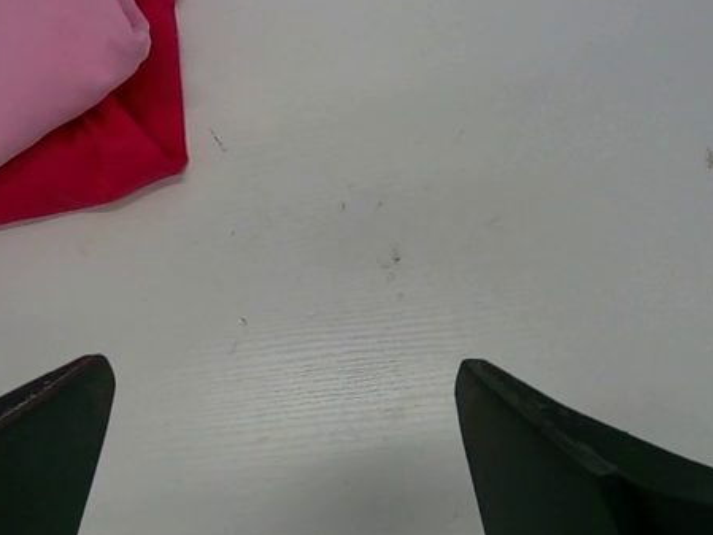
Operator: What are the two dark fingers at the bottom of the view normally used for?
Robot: Gripping and picking up objects
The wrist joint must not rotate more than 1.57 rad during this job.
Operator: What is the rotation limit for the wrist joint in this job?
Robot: The wrist joint's rotation limit is 1.57 rad.
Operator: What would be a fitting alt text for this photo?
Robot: Two dark gripper fingers over a scuffed white surface, with pink and red fabric in the top left corner.
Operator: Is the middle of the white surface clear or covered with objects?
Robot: Clear, apart from small marks
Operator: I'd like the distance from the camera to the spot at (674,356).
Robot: 14 inches.
